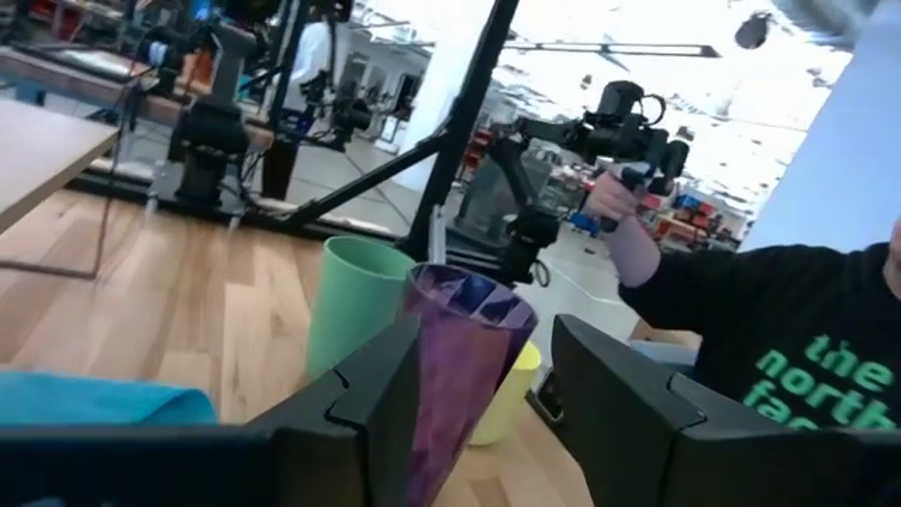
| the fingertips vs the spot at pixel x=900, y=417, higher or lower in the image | higher |
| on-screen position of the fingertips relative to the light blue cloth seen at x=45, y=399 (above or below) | above |
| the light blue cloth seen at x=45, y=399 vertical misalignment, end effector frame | down 11.7 cm |
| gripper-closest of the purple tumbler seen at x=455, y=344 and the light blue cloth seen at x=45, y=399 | purple tumbler |
